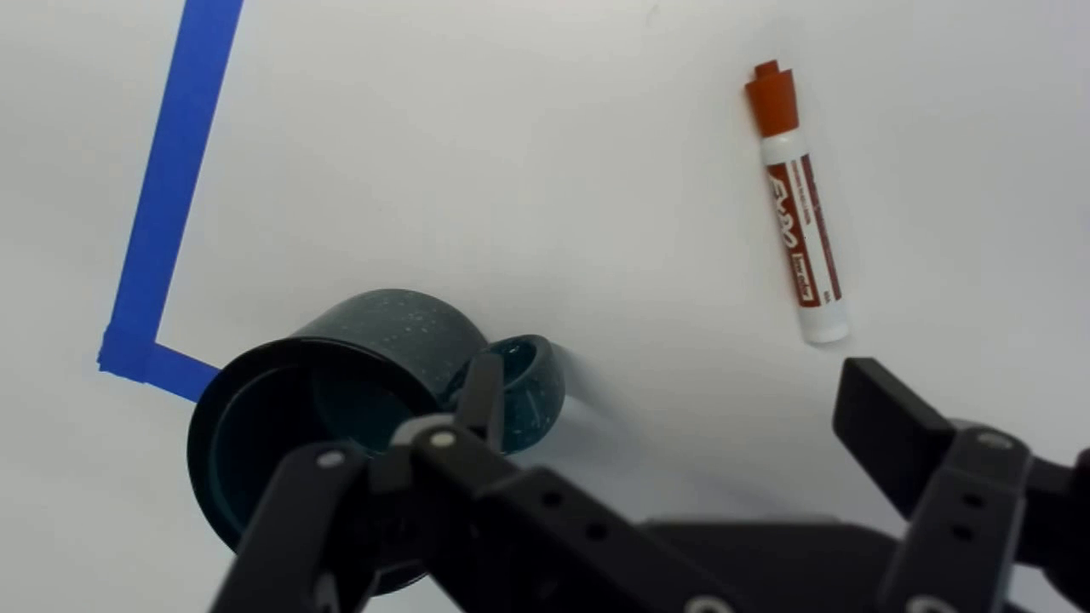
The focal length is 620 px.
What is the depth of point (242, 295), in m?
0.309
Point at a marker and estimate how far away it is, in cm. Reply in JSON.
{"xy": [770, 90], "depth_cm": 25.4}
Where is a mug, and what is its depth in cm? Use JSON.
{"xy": [364, 371], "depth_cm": 21.2}
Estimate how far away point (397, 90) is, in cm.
27.6
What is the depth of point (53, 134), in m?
0.294
